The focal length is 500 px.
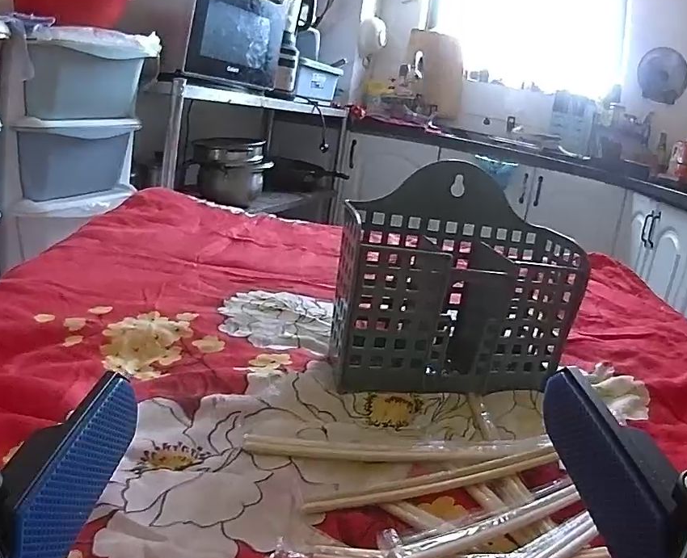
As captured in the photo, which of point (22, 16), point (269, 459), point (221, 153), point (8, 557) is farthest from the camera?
point (221, 153)

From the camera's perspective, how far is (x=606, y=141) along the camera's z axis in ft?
7.138

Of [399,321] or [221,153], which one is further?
[221,153]

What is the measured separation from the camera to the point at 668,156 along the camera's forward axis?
6.768 feet

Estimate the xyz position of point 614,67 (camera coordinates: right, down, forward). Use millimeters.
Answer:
(1461, -1102, 2206)

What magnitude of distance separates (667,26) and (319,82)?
1.899m

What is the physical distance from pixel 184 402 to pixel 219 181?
4.129 feet

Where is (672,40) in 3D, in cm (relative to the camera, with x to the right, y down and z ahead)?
(175.4, -121.6, 198.3)

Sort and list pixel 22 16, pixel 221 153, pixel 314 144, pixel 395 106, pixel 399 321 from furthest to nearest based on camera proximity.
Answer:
pixel 395 106, pixel 314 144, pixel 221 153, pixel 22 16, pixel 399 321

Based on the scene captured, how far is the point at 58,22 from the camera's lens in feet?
2.497

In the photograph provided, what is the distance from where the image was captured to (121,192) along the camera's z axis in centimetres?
101.9

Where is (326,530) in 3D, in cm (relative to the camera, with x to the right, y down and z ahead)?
(-0.7, 11.8, 21.2)

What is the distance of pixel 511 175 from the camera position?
194.9cm

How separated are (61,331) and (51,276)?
10.7cm

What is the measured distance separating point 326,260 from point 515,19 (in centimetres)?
241.1

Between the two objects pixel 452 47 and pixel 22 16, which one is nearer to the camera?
pixel 22 16

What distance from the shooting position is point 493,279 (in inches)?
12.74

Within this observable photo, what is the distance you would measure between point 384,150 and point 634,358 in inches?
70.53

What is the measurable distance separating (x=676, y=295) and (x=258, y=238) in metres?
1.122

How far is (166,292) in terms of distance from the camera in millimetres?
427

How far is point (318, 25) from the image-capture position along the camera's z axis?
7.378ft

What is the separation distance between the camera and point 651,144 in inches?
82.97

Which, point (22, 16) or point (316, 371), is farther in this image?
point (22, 16)
